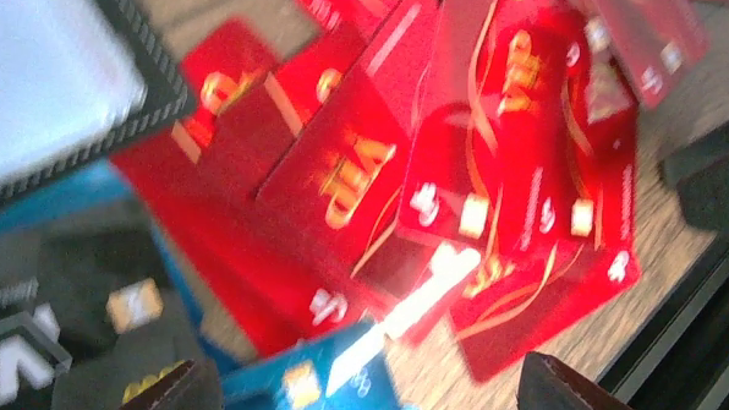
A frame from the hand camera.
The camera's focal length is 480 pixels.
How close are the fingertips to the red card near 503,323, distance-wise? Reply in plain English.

The separation between the fingertips and the red card near 503,323 measures 81 millimetres.

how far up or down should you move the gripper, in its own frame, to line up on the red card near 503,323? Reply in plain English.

The up/down offset of the red card near 503,323 from the tool axis, in the gripper's frame, is 31 millimetres down.

